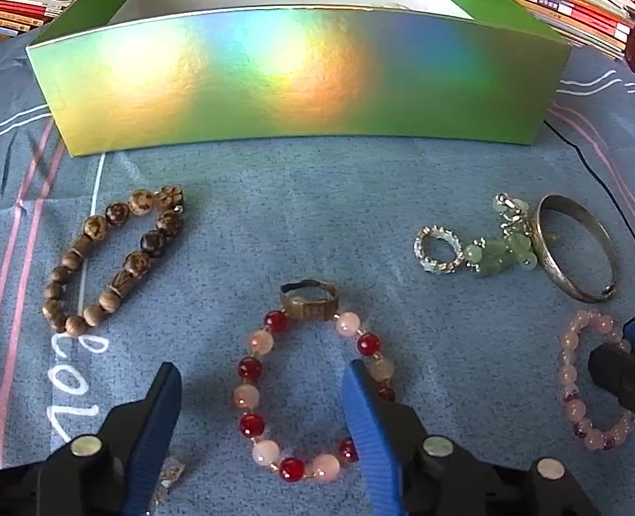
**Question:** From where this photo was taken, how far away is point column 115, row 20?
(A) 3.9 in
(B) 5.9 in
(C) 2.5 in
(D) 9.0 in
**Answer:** D

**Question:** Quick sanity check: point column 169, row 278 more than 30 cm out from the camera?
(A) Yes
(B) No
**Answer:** B

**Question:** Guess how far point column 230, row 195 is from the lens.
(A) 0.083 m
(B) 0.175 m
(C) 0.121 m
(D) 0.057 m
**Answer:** B

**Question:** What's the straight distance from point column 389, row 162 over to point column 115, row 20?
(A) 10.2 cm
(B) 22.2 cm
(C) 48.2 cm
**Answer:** B

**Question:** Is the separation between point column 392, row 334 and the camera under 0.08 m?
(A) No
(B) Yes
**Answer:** A

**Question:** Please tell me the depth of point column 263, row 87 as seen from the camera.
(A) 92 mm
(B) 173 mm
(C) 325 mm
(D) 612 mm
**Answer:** B

